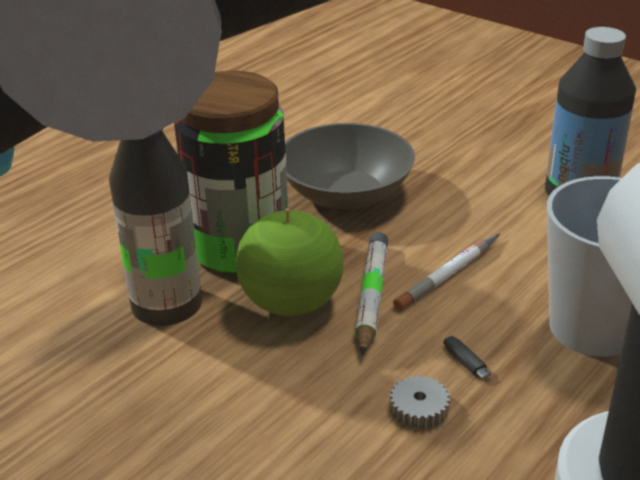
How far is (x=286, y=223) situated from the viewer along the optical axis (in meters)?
0.656

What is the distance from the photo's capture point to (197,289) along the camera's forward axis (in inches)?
26.92

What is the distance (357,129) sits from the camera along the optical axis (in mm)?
844

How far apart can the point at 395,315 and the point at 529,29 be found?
2.359 m

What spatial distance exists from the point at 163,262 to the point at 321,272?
0.108m

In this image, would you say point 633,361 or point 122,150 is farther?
point 122,150

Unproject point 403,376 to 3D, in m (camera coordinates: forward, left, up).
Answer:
(0.631, -0.056, -0.091)

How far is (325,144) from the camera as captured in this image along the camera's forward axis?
0.844 metres

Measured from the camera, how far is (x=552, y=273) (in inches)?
24.83

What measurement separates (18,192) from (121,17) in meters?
0.562

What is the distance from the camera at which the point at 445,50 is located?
1.059 metres

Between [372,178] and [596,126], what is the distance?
19.5 cm

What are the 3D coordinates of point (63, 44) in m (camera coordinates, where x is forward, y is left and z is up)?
(0.311, 0.084, 0.064)

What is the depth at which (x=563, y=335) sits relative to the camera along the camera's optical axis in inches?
25.52

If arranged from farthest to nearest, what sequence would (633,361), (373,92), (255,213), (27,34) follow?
(373,92) > (255,213) > (633,361) > (27,34)

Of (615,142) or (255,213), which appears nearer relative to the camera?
(255,213)

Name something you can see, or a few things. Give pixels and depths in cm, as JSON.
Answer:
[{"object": "bottle", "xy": [156, 230], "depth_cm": 63.2}, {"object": "bowl", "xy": [347, 164], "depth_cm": 84.4}]

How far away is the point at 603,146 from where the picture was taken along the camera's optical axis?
29.79 inches
